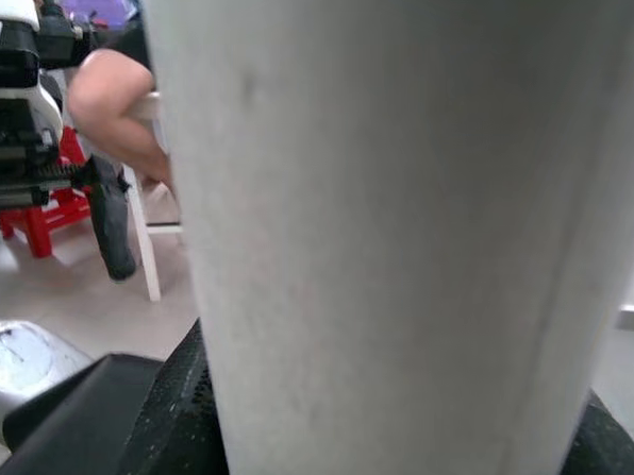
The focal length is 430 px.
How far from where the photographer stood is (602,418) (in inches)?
2.66

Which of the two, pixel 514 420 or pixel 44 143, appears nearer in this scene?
pixel 514 420

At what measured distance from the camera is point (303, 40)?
0.042 metres

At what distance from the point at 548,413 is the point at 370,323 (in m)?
0.030

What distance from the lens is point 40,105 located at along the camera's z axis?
20.6cm

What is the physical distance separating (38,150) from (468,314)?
228mm

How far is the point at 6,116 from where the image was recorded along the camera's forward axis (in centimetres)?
19.7

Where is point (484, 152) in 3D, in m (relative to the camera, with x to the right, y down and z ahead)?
(0.017, -0.009, 0.044)

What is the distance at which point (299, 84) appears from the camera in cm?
4.4

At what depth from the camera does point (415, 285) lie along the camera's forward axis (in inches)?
1.98

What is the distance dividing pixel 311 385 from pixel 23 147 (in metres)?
0.213

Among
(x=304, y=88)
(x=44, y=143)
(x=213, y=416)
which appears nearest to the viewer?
(x=304, y=88)

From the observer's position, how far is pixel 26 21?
0.574 feet

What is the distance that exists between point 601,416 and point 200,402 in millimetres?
62

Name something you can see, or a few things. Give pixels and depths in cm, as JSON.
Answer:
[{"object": "leg", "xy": [399, 221], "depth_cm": 4.7}]

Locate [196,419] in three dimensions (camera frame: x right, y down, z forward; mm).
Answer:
(-17, 26, 63)

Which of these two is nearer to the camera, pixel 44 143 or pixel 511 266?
pixel 511 266

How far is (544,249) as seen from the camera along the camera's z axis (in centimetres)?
4.9
